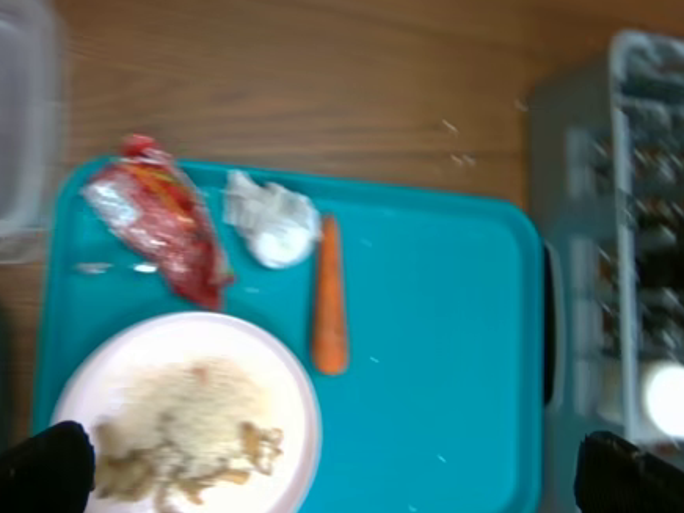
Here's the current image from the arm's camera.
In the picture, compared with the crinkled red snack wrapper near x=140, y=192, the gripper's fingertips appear lower.
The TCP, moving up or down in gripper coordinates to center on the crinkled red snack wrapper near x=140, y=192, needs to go 0.04 m down.
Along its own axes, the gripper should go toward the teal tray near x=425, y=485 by 0.08 m to the right and 0.29 m down.
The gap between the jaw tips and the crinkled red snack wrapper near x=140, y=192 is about 0.32 m.
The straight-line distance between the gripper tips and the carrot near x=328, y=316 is 0.30 m.
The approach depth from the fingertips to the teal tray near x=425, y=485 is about 0.24 m.
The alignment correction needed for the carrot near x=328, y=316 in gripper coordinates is 0.01 m to the left and 0.14 m down.
